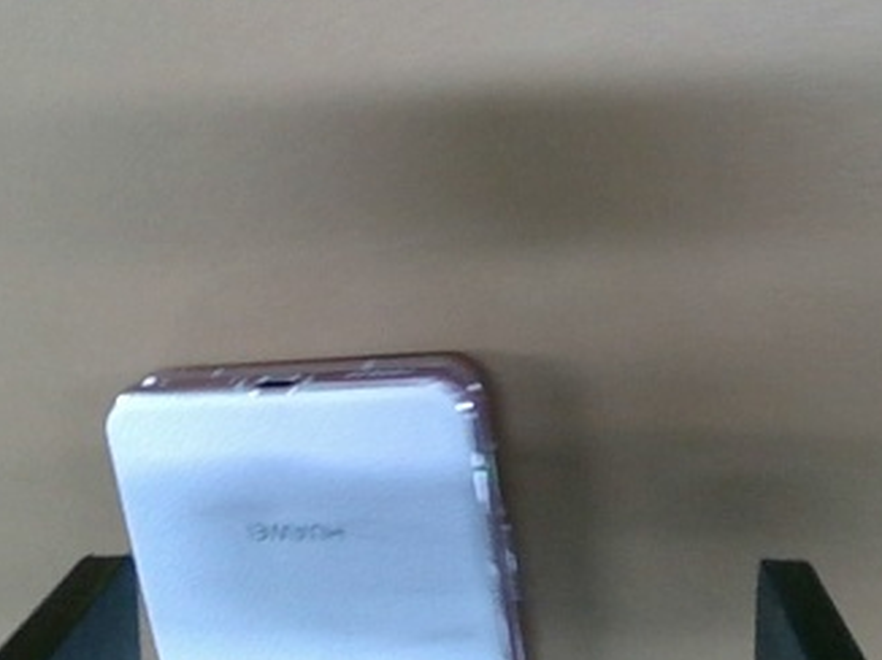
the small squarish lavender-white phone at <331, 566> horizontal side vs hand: left
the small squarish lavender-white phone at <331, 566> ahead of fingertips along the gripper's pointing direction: 0.034 meters
